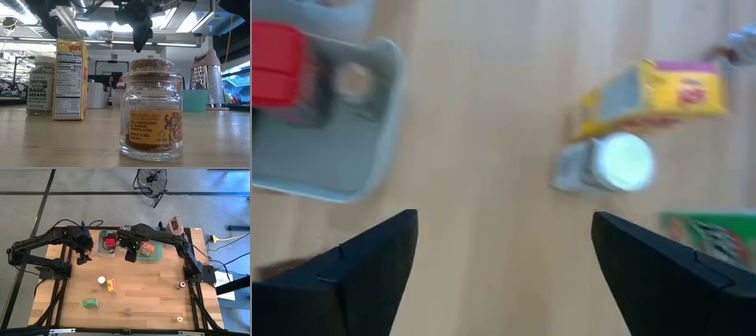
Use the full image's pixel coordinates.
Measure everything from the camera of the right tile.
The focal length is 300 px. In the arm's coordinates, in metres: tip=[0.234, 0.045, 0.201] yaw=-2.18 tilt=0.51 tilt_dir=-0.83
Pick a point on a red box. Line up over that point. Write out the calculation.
Red box: at (265, 63)
Spot straight below the gripper: (461, 219)
Gap right in the picture ≈ -0.158 m
Gap up in the picture ≈ 0.119 m
Picture right, in the arm's axes = (cos(yaw), sin(yaw)) = (cos(-2.18), sin(-2.18)) = (-0.572, -0.820)
Picture up, in the arm's axes = (-sin(yaw), cos(yaw)) = (0.820, -0.572)
Move = gap right · picture right + gap up · picture up = -0.158 · (-0.572, -0.820) + 0.119 · (0.820, -0.572) = (0.188, 0.061) m
Target = tip + move = (0.234, 0.045) + (0.188, 0.061) = (0.422, 0.106) m
Length of the move = √(0.188² + 0.061²) = 0.198 m
Lined up already (within 0.02 m)? 0.198 ≥ 0.02, so no
